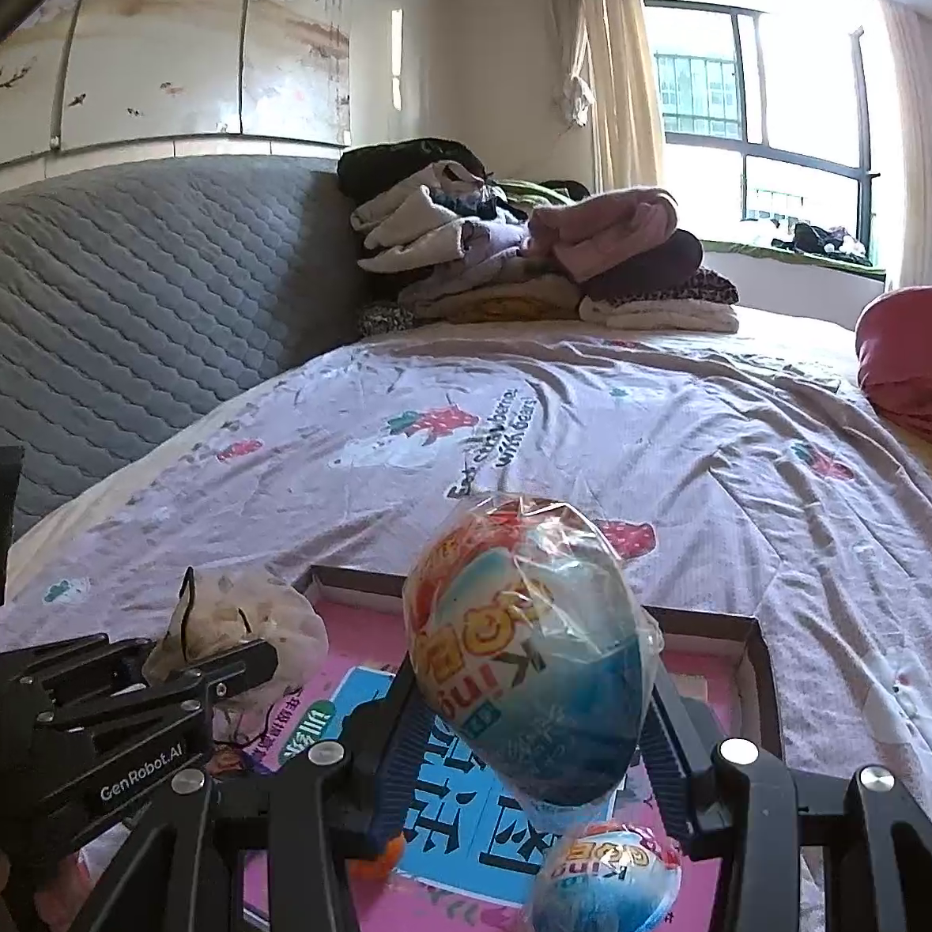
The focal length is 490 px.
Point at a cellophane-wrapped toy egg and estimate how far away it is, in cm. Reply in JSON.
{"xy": [532, 643], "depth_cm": 8.2}
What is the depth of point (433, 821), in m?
0.194
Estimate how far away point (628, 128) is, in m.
1.705
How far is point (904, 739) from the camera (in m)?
0.190
